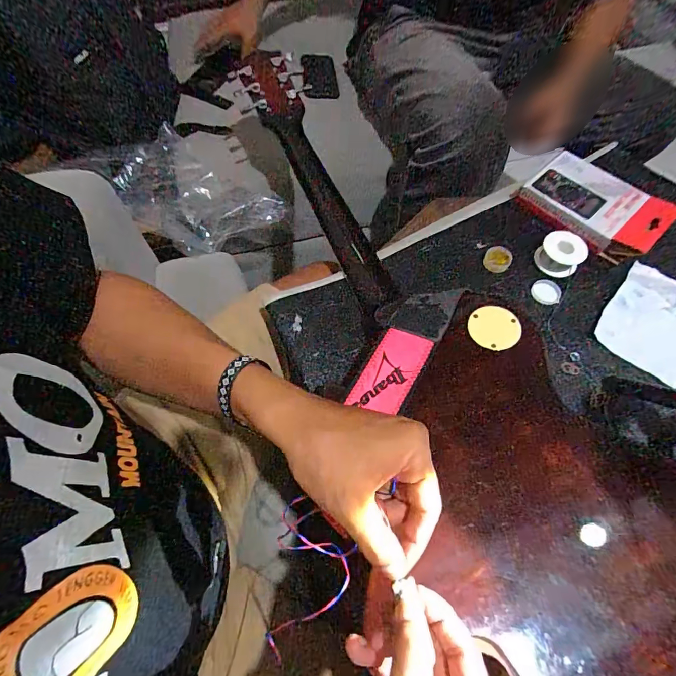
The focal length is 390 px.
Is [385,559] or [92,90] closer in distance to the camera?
[385,559]

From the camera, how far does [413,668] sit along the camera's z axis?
0.714 ft

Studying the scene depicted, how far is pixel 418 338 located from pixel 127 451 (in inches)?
10.52

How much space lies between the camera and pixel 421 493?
0.820 ft

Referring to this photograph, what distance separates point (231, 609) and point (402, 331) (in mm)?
351

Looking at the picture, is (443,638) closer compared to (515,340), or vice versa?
(443,638)

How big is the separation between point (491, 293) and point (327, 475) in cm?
35.1

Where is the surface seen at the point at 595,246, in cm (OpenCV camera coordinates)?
(33.5, -11.9, 50.4)

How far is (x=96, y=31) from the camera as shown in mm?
497

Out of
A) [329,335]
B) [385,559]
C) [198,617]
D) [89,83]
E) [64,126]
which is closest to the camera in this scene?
[385,559]

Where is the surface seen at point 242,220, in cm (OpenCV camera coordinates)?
(-18.1, -22.6, 74.1)

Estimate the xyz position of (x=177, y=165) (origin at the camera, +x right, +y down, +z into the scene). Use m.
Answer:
(-0.300, -0.322, 0.723)

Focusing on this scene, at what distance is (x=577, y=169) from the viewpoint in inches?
22.23

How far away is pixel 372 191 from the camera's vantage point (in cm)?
73.7

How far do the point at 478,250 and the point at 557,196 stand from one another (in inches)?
5.47

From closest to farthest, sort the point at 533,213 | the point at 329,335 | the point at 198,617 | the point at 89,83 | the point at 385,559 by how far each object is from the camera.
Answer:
the point at 385,559, the point at 198,617, the point at 329,335, the point at 533,213, the point at 89,83

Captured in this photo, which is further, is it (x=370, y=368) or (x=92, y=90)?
(x=92, y=90)

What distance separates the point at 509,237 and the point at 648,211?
0.571 feet

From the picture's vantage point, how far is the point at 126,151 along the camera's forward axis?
700mm

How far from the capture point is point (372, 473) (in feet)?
0.76

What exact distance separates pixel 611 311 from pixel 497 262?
0.475ft

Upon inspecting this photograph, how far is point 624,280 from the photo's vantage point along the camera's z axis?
1.607ft

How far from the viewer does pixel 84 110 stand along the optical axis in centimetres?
64.1
